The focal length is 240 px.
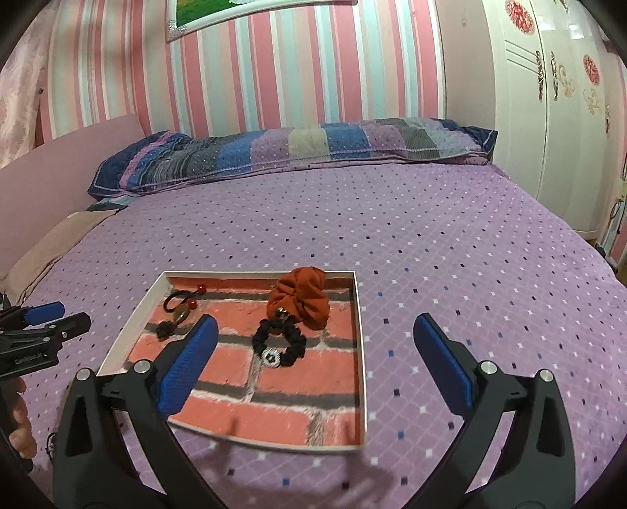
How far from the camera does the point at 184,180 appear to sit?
0.973 meters

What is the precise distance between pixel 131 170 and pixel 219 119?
698 mm

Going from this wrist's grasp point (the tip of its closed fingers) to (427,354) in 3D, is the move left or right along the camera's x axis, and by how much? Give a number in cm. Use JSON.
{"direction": "right", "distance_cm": 5.0}

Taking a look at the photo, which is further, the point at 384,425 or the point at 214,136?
the point at 214,136

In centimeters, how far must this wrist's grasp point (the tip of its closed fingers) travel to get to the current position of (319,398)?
14.9

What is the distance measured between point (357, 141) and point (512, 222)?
67.3 cm

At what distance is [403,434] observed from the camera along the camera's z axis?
0.171 m

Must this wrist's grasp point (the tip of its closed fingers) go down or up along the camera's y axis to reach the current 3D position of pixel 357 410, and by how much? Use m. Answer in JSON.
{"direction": "down", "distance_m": 0.126}

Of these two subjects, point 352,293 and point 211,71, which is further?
point 211,71

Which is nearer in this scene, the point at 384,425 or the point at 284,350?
the point at 384,425

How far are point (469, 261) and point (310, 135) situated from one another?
0.815m

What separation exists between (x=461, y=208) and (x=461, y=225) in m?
0.107

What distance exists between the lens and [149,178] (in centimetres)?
99.7

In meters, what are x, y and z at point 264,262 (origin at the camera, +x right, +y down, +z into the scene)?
(-0.086, 0.024, 0.428)

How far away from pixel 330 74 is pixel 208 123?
0.895 meters

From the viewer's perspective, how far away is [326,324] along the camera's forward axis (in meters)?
0.305

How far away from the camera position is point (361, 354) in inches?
9.01

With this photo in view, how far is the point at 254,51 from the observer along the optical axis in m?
1.144

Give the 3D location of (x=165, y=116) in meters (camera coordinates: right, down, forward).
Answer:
(-1.118, -1.010, 1.385)

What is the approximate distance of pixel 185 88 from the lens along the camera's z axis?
1274mm

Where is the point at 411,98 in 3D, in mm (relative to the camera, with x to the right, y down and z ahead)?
(639, -979, 1259)

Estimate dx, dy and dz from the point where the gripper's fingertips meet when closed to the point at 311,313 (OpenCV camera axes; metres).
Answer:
(-0.002, 0.041, 0.159)

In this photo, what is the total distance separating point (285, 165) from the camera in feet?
3.050

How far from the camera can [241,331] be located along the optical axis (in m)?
0.304

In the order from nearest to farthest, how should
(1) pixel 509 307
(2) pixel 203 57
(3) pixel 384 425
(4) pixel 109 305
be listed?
1. (3) pixel 384 425
2. (1) pixel 509 307
3. (4) pixel 109 305
4. (2) pixel 203 57

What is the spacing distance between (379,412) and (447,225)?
1.358ft

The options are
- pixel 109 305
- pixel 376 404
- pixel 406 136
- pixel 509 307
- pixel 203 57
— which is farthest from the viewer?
pixel 203 57
